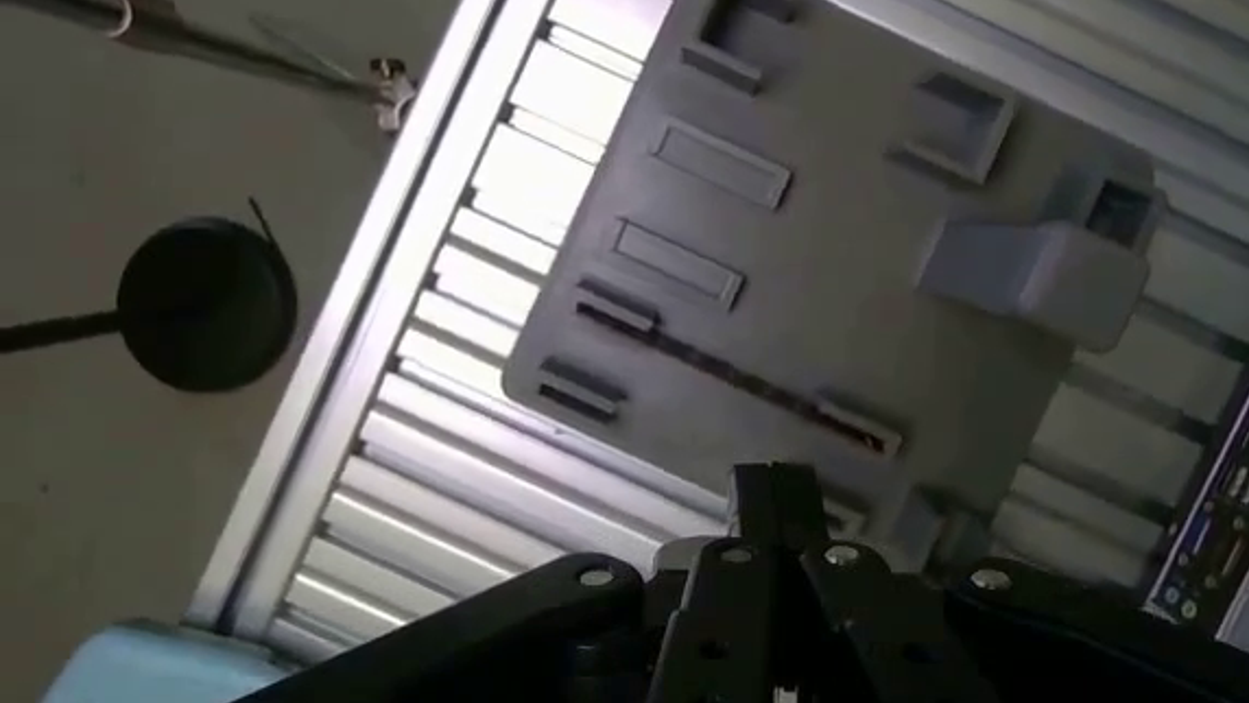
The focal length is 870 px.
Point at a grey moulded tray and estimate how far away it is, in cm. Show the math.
Position in the image: (837, 239)
Opposite edges: (598, 168), (1058, 381)
Size in pixels = sqrt((1058 - 598)**2 + (381 - 168)**2) = 507 px
True size ~ 21.5 cm
Distance = focal length * true size / size in pixels = 870 * 21.5 / 507 = 36.9 cm
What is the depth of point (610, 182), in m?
0.361
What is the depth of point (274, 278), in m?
1.151
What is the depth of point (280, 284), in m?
1.155
